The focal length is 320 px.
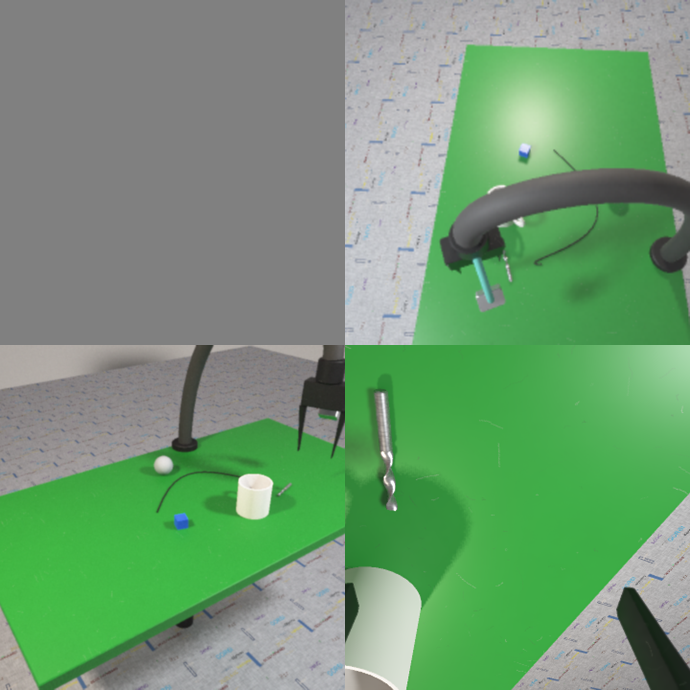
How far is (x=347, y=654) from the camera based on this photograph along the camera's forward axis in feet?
0.63

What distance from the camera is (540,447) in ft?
0.69

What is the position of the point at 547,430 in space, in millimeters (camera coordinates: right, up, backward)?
(18, 55, -206)

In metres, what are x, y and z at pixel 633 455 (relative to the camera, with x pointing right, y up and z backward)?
(0.077, 0.041, -0.223)

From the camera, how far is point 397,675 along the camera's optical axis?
0.21 m

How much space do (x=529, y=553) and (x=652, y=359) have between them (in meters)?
0.15

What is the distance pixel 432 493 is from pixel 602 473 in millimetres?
119

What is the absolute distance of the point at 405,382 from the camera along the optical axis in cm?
18.0

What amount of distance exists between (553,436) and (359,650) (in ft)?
0.61

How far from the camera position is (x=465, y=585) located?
0.28 meters

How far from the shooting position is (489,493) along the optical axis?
22.7 centimetres

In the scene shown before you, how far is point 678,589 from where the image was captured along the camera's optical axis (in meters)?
1.65

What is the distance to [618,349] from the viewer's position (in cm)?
18.4

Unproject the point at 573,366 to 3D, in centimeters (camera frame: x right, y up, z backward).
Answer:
(3.1, 8.6, -18.6)

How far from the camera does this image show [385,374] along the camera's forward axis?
0.577 feet
